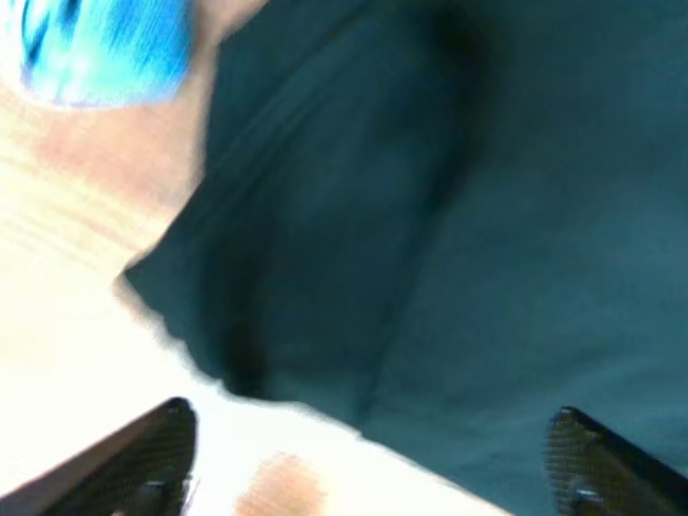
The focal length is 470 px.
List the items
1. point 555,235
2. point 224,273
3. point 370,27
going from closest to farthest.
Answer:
1. point 370,27
2. point 555,235
3. point 224,273

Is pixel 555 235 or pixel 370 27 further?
pixel 555 235

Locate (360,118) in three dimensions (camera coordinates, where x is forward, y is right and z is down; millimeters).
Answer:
(161, 6, -48)

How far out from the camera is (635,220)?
0.531 feet

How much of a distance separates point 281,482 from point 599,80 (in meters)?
0.225

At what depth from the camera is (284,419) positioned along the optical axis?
221mm

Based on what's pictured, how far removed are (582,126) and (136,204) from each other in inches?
6.72

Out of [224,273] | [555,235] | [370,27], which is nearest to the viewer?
[370,27]

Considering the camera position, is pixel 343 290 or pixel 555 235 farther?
pixel 343 290

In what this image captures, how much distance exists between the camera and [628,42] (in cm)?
13.9

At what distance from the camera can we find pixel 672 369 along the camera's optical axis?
178 mm

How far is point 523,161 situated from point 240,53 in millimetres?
106

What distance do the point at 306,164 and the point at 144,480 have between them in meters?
0.118

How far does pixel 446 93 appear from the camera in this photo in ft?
0.513

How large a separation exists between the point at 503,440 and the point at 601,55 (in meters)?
0.161

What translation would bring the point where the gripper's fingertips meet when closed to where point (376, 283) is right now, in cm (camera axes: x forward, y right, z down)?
(9.5, 0.8, -2.4)

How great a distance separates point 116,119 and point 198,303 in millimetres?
77

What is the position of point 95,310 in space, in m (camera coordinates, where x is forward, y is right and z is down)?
(0.215, -0.111, 0.023)

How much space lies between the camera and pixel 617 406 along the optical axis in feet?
0.621

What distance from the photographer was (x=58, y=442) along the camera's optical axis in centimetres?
25.1

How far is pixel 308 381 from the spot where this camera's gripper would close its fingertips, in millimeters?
118

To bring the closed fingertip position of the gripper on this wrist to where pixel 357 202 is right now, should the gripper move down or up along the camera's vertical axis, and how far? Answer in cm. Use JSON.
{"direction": "up", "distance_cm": 5.4}

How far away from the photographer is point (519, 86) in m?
0.151

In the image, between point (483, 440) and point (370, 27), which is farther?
point (483, 440)

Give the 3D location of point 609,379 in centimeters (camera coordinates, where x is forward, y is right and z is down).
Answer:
(18.5, 11.0, 5.0)

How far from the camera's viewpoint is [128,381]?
0.748ft

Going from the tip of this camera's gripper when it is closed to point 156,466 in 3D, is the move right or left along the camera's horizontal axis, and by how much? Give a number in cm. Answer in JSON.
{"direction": "left", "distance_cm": 3.7}
